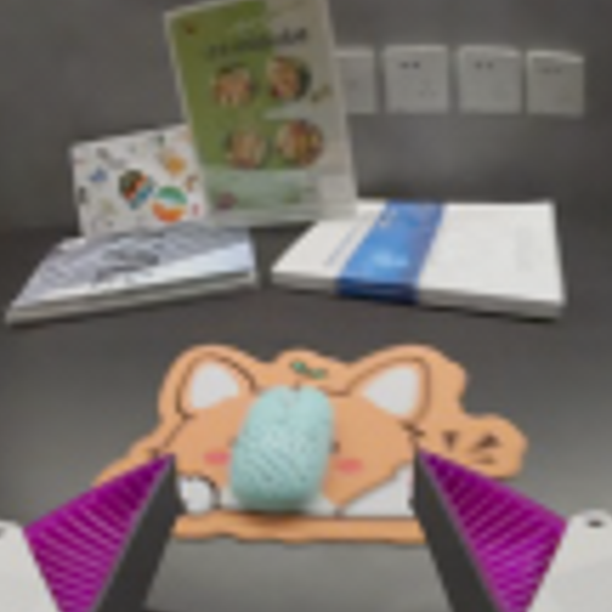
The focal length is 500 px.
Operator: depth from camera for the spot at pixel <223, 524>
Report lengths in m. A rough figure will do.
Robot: I'd estimate 0.27 metres.
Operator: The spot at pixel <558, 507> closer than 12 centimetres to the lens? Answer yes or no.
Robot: No
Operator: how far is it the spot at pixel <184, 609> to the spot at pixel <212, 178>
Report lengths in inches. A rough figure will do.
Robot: That's roughly 22 inches.
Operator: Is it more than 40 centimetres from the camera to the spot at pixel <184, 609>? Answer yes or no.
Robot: No
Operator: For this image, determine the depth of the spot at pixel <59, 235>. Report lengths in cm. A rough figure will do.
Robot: Around 77 centimetres.
